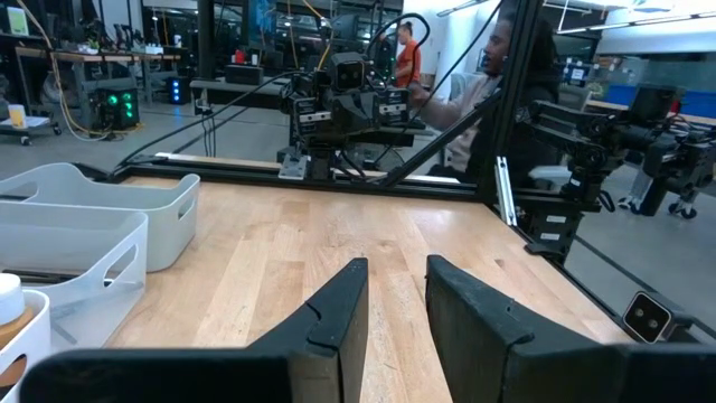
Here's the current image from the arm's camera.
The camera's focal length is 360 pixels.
How far into the scene is the spot at column 81, row 34, counting from the camera?
A. 3916 mm
B. 8116 mm
Answer:
A
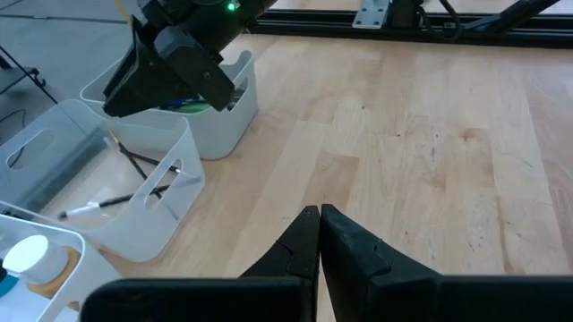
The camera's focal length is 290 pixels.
How far into the scene is the spot at column 442, row 231, counting from the camera?
A. 155 mm
B. 275 mm
Answer:
B
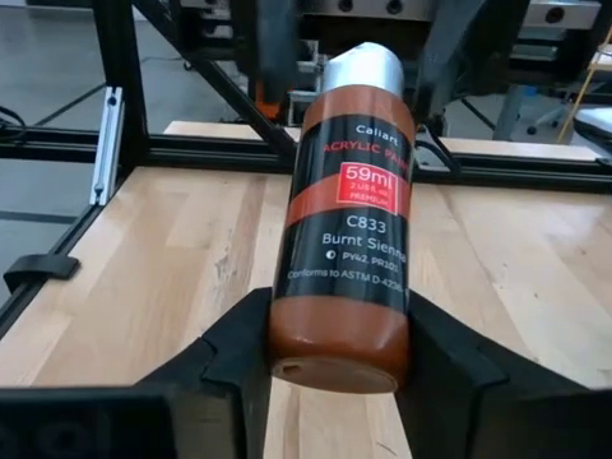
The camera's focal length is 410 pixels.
How far into the scene is the spot at column 576, row 203, counting from the camera?
A. 343 mm
B. 207 mm
C. 567 mm
D. 125 mm
Answer:
C
